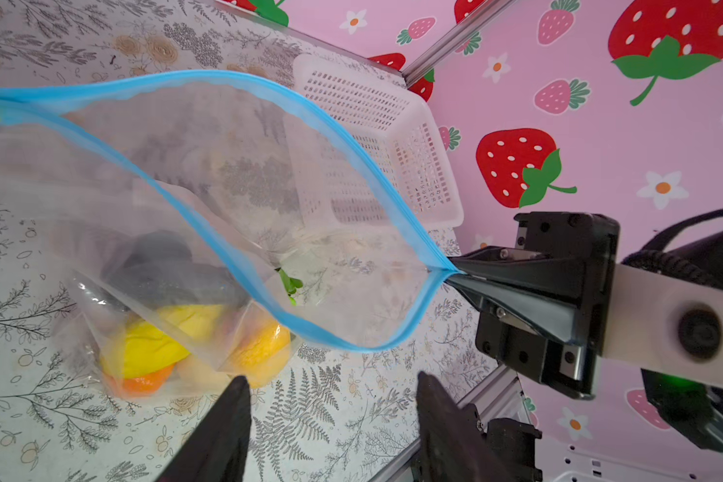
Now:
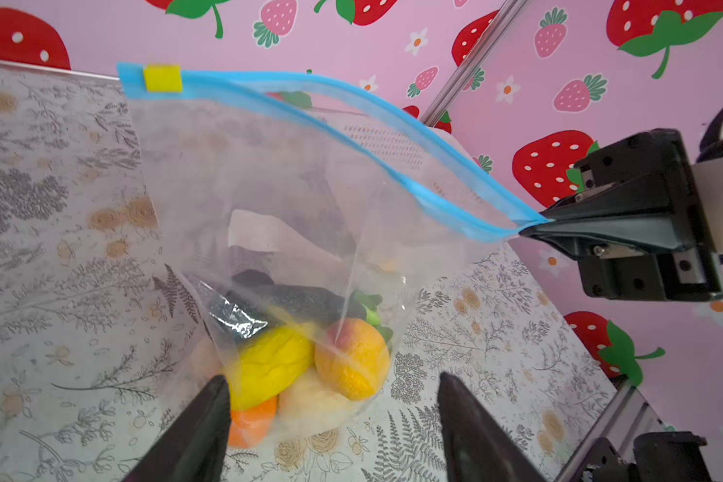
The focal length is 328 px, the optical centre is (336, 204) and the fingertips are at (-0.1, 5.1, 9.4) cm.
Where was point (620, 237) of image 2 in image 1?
[522, 314]
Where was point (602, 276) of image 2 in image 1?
[495, 335]
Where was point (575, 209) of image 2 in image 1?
[493, 269]
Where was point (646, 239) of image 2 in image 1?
[544, 324]
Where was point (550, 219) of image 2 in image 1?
[464, 272]
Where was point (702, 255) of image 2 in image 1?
[587, 354]
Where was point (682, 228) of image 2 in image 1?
[581, 323]
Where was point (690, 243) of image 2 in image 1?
[582, 340]
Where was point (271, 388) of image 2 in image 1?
[165, 360]
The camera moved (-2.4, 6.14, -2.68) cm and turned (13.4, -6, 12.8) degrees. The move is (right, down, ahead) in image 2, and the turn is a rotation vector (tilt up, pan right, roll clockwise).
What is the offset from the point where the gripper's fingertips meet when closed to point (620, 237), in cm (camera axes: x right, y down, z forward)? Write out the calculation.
Match in image 1: (522, 314)
Lens distortion: small
Without the rotation = (522, 314) rotated by (-13.4, 6, -12.8) degrees = (627, 361)
Shift in y = 361 - 237 = 124 px
Pixels from centre = 361 - 204 = 157 px
Depth = (focal length * move down - pixels from centre * move ahead) / shift = (328 * 6.14 - 157 * (-2.68)) / 124 = (2013.92 - (-420.76)) / 124 = 2434.68 / 124 = 19.6 cm
Right of the camera ~ 17.1 cm
Down from the camera ~ 1.8 cm
From the fingertips = (right, down, depth) - fingertips = (17.1, 1.8, 19.6) - (-0.1, 5.1, 9.4) = (17.2, -3.3, 10.2) cm
Is that point where the fingertips would close? no
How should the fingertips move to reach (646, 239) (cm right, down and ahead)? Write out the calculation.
Match in image 1: (544, 324)
Lens distortion: small
Without the rotation = (544, 324) rotated by (-13.4, 6, -12.8) degrees = (660, 369)
Shift in y = 369 - 239 = 130 px
Pixels from centre = 369 - 204 = 165 px
Depth = (focal length * move down - pixels from centre * move ahead) / shift = (328 * 6.14 - 165 * (-2.68)) / 130 = (2013.92 - (-442.2)) / 130 = 2456.12 / 130 = 18.9 cm
Right of the camera ~ 18.0 cm
Down from the camera ~ 1.8 cm
From the fingertips = (right, down, depth) - fingertips = (18.0, 1.8, 18.9) - (-0.1, 5.1, 9.4) = (18.1, -3.3, 9.5) cm
Is that point where the fingertips would close? no
